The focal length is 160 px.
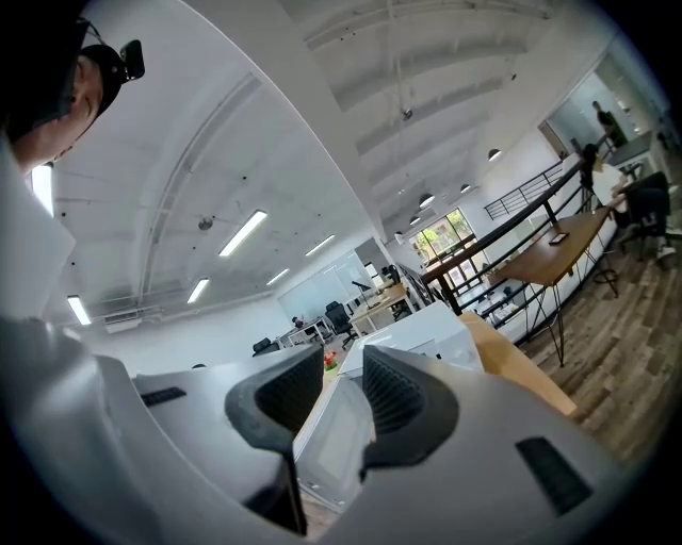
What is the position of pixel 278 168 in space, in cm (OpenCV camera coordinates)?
(-112.3, -180.4, 248.7)

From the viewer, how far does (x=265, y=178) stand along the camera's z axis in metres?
2.52

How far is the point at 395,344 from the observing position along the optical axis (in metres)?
0.50

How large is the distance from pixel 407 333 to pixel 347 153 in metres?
1.30

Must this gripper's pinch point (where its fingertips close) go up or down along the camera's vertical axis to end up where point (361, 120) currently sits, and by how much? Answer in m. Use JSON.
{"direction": "up", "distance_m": 2.770}

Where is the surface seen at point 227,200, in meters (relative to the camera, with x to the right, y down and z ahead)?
(-2.079, -1.259, 2.438)

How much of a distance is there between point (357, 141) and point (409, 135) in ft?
4.65

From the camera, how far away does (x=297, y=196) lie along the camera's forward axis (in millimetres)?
3458

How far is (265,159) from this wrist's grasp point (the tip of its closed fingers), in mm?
3031

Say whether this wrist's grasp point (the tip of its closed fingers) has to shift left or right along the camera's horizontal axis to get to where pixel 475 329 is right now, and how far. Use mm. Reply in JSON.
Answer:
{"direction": "right", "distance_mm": 660}

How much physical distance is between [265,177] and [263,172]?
4.47 inches

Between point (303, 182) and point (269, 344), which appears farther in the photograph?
point (303, 182)

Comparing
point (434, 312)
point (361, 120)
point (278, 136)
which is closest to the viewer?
point (434, 312)

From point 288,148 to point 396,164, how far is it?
3032 millimetres

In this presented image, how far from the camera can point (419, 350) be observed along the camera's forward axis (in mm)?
418

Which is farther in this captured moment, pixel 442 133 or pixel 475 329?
pixel 442 133

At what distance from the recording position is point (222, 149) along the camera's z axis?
1589 mm

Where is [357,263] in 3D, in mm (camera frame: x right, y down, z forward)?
(575, -222, 5776)

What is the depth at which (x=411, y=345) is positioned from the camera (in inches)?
17.20

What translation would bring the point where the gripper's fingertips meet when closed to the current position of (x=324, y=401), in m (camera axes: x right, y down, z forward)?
(-0.041, 0.321, 0.270)

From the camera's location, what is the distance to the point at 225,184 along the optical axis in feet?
7.01

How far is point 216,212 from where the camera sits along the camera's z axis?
250.7 cm

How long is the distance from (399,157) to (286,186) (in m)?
2.97

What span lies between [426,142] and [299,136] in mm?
3418

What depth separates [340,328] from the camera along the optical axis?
3.61m

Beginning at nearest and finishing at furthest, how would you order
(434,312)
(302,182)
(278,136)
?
(434,312) < (278,136) < (302,182)

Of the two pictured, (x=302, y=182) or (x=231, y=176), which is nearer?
(x=231, y=176)
